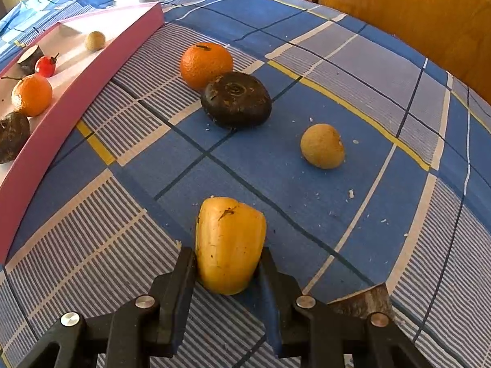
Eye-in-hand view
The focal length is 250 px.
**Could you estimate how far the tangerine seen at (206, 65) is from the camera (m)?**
0.162 m

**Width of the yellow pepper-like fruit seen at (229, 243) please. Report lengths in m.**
0.030 m

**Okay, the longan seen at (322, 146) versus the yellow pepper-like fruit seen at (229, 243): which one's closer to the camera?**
the yellow pepper-like fruit

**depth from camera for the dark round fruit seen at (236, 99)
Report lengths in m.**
0.150 m

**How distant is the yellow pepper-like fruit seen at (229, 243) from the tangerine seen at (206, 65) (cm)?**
12.5 cm

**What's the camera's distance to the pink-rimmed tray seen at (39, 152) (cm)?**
13.6 cm

